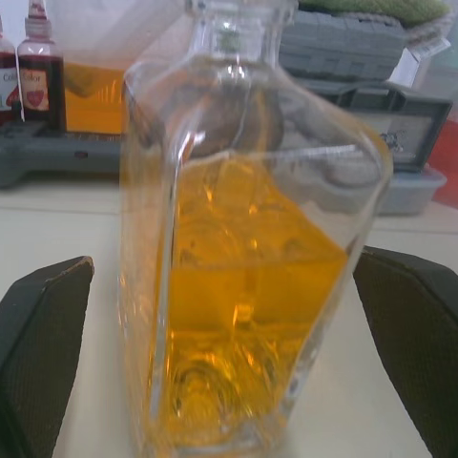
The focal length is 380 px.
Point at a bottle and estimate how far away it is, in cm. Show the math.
Location: (39, 54)
Opposite edges: (19, 67), (62, 63)
Apparent size = sqrt((62 - 19)^2 + (67 - 63)^2) = 43 px
True size: about 3.6 cm
Depth = focal length * true size / apparent size = 380 * 3.6 / 43 = 31.8 cm
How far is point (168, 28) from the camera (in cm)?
34.6
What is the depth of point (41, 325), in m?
0.067
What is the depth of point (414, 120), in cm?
29.6
